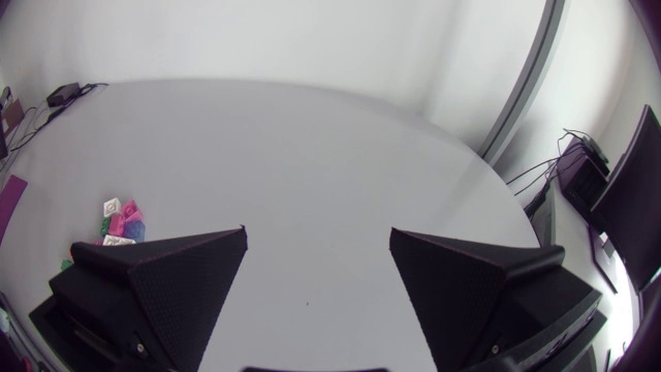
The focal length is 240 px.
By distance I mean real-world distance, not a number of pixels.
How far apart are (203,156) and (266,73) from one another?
382mm

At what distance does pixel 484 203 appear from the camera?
44.8 cm

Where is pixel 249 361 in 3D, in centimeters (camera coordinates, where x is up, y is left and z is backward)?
(-21.9, 8.5, -20.1)

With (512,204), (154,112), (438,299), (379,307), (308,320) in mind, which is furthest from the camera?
(154,112)

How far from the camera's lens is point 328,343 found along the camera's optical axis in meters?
0.233

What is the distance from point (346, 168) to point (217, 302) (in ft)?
1.292

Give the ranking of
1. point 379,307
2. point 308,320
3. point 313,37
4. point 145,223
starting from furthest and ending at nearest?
point 313,37 > point 145,223 > point 379,307 > point 308,320

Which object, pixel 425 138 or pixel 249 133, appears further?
pixel 425 138

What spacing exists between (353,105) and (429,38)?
324 mm

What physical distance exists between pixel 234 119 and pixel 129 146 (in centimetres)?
27.4

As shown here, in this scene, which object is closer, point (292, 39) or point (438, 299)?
point (438, 299)

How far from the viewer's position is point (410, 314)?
0.879 feet

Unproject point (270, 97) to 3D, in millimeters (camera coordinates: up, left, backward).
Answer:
(211, 144, -618)

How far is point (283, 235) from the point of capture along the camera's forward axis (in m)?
0.336

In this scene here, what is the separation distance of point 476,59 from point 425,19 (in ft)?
0.766

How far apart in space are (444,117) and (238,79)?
0.730m

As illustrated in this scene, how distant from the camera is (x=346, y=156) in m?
0.483

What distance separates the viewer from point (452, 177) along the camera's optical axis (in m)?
0.493

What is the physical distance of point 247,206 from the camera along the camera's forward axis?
1.183 feet

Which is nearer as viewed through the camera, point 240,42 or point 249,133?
point 249,133

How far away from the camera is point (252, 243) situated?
317 mm

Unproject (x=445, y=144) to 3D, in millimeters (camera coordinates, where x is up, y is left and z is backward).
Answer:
(84, -347, -593)

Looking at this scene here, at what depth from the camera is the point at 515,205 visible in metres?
0.462
